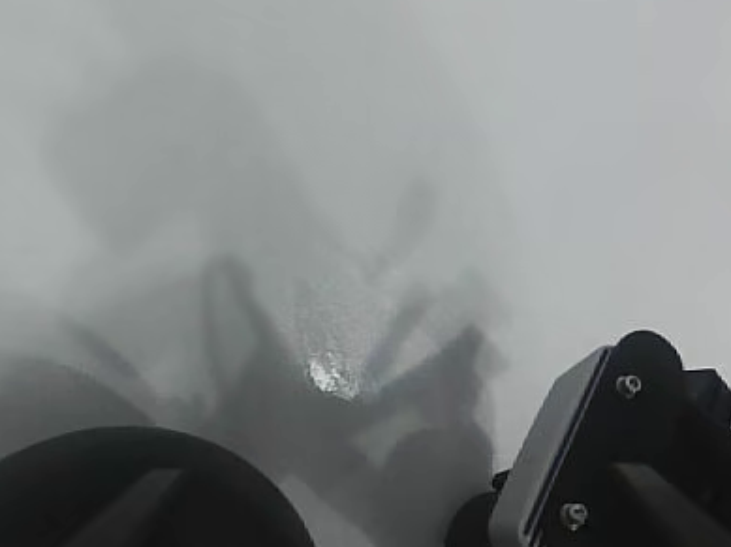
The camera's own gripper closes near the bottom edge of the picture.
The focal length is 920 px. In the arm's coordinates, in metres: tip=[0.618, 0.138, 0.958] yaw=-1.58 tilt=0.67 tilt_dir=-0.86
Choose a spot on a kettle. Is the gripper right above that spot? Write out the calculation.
Kettle: pixel (243, 517)
Spot straight below the gripper: (28, 412)
Offset right in the picture: about 0.045 m
Offset up in the picture: about -0.027 m
Picture right, in the arm's axes = (cos(yaw), sin(yaw)) = (cos(-1.58), sin(-1.58)) = (-0.009, -1.000)
Picture up, in the arm's axes = (-sin(yaw), cos(yaw)) = (1.000, -0.009)
Move = offset right * picture right + offset up * picture up = 0.045 * (-0.009, -1.000) + (-0.027) * (1.000, -0.009) = (-0.027, -0.045) m
Goal = tip + move = (0.618, 0.138) + (-0.027, -0.045) = (0.591, 0.093) m
Length of the move = sqrt((-0.027)^2 + (-0.045)^2) = 0.052 m
Lined up (within 0.02 m)? 0.052 >= 0.02, so no
